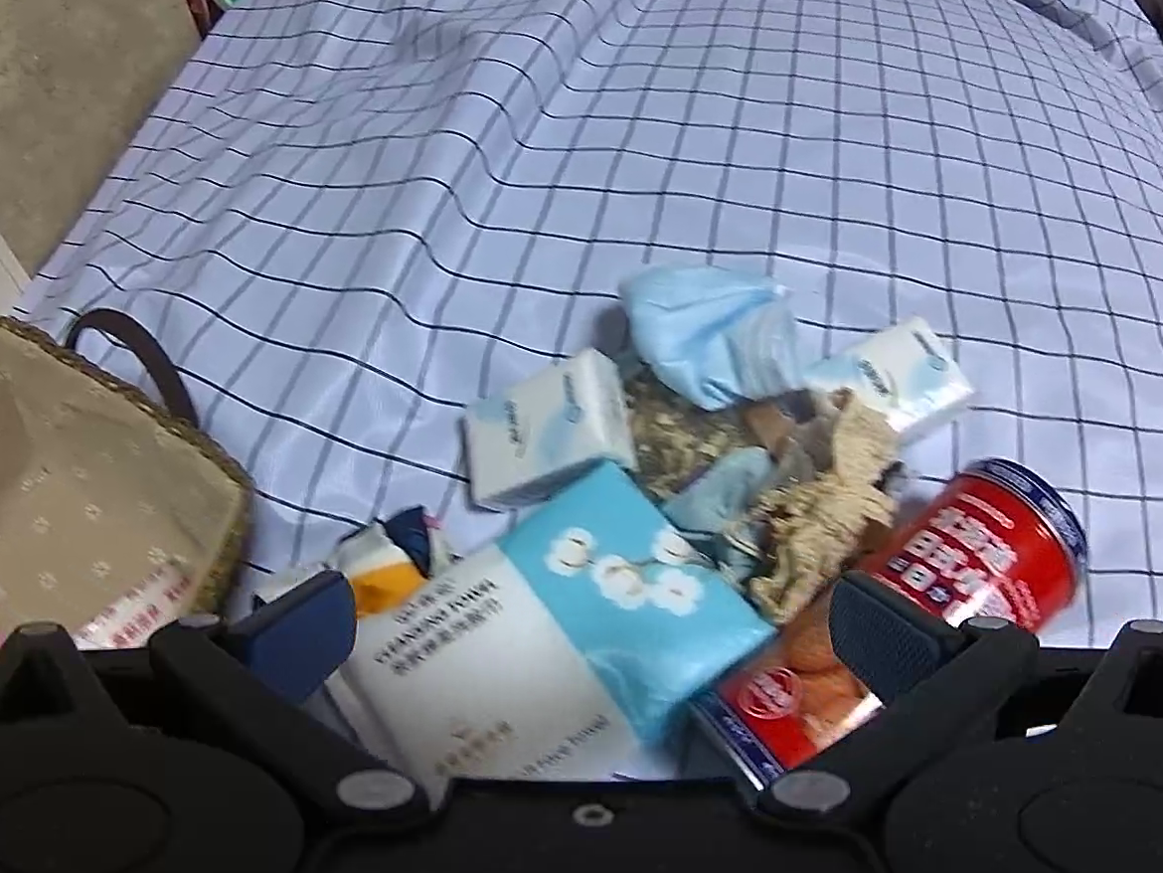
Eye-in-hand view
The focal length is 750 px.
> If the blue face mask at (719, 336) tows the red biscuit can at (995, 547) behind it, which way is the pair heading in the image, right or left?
left
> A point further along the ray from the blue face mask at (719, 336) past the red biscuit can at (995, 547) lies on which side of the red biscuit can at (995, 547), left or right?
right
